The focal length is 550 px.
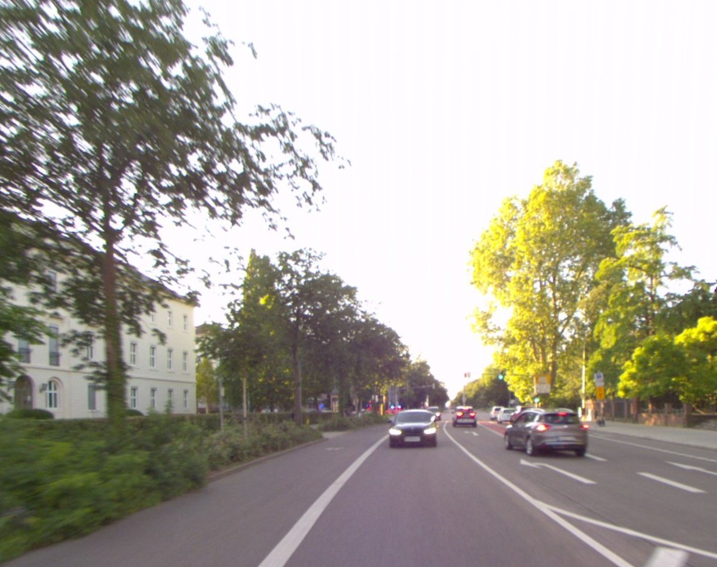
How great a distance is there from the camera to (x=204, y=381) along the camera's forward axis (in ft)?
229

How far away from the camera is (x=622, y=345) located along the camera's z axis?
145ft

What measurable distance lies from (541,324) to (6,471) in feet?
196

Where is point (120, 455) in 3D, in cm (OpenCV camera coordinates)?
(-444, 320, 1017)

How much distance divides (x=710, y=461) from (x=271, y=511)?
1365 centimetres

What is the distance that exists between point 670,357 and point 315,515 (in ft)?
107

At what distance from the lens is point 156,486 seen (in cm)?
998

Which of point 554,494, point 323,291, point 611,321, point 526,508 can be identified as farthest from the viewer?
point 611,321

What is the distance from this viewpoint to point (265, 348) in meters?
18.9

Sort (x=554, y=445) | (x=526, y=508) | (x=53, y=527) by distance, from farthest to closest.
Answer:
(x=554, y=445)
(x=526, y=508)
(x=53, y=527)

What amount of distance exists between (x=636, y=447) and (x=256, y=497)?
52.4 feet

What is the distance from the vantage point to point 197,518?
8472 mm

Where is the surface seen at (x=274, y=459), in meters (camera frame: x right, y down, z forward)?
(-2.83, 5.91, 18.06)

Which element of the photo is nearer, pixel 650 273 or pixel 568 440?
pixel 568 440

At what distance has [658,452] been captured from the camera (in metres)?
17.7

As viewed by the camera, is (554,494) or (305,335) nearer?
(554,494)

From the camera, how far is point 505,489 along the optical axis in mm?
9864

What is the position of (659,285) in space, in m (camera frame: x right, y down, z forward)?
(25.49, 0.14, 45.95)

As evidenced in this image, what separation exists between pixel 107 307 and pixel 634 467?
42.6ft

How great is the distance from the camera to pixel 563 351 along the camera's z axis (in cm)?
6220

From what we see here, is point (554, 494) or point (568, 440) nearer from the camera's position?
point (554, 494)

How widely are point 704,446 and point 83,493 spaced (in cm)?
2072

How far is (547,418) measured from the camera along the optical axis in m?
15.1
